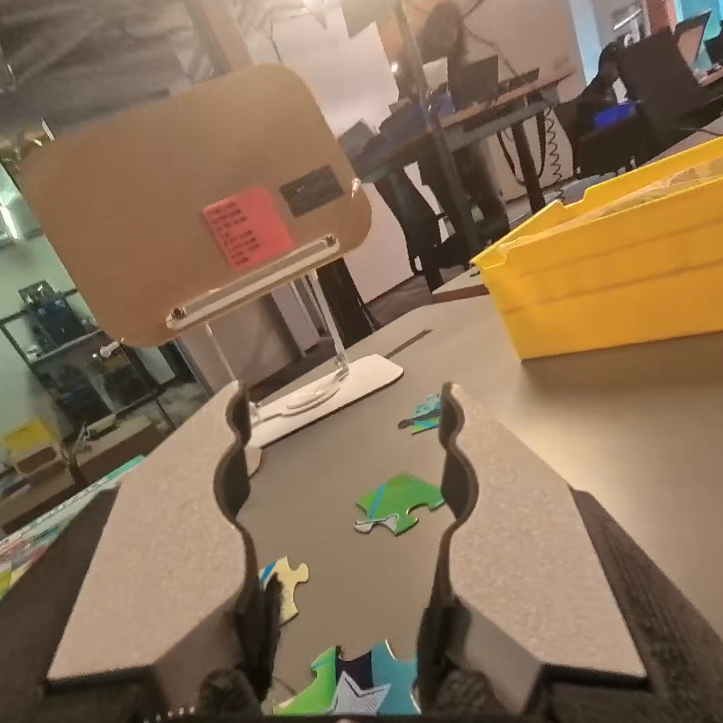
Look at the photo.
The tan board seen at (x=167, y=207) is how far from the camera? A rough figure will do. -> 545 mm
What's the distance to the grey table seen at (x=639, y=479) from the camera position? A rough figure will do. -> 233 mm
Could you check which is nearer to the camera, the point at (x=157, y=27) or the point at (x=576, y=570)? -> the point at (x=576, y=570)
Tell me how far it is between the tan board seen at (x=167, y=207) and the grey table seen at (x=639, y=479). A rough figure will do. -> 523 mm
